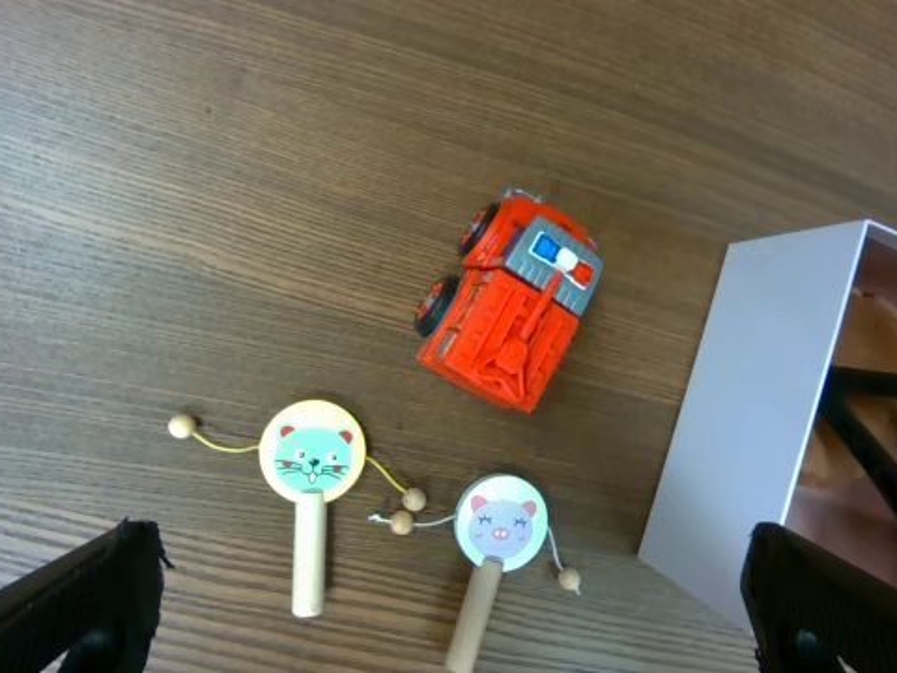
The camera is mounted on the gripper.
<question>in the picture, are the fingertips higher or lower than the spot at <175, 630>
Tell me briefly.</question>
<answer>The fingertips are higher in the picture.</answer>
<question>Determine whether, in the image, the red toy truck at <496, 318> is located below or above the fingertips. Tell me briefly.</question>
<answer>In the image, the red toy truck at <496, 318> is above the fingertips.</answer>
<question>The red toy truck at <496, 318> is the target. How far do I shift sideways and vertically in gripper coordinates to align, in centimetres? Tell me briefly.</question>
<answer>Go 1.7 cm to the right and 3.1 cm down.</answer>
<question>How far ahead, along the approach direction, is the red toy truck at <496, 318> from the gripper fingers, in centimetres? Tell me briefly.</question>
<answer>15.8 cm from the fingertips.</answer>
